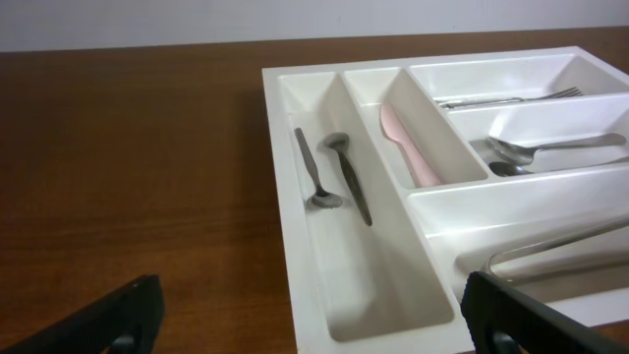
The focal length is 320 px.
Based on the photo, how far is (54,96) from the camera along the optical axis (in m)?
0.422

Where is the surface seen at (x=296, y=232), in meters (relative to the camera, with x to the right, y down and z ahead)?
(-0.013, 0.037, 0.218)

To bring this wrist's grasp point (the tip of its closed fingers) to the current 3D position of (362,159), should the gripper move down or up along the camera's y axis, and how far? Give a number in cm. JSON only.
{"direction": "up", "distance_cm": 5.1}

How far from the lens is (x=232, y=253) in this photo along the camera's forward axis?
0.854 ft

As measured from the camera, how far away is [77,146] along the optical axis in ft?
1.157

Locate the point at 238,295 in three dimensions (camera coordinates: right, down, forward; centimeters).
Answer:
(-5.7, 8.7, 23.6)

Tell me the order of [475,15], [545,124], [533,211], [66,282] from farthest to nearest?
[475,15], [545,124], [533,211], [66,282]

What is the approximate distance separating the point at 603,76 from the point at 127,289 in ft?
1.778

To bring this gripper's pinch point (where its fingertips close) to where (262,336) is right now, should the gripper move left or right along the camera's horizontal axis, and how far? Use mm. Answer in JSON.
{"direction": "left", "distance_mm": 35}

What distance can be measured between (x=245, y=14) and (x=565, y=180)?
506 mm

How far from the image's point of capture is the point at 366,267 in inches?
9.98

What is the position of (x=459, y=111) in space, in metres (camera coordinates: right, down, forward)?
(0.151, -0.070, 0.334)

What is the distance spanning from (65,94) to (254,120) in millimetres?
268

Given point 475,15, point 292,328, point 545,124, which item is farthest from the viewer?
point 475,15

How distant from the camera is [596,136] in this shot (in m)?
0.376

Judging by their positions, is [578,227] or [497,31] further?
[497,31]

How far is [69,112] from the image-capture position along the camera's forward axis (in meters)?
0.397

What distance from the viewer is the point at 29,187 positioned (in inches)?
12.11

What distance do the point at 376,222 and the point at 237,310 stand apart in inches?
5.17

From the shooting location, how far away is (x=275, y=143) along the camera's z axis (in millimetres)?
286

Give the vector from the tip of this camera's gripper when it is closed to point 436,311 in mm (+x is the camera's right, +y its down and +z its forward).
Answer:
(75, 48, 98)

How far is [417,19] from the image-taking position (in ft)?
1.879

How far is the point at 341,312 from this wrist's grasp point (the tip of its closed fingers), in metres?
0.148

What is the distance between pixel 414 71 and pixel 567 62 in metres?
0.226

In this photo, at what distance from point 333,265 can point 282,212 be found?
64 mm

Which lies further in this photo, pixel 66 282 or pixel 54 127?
pixel 54 127
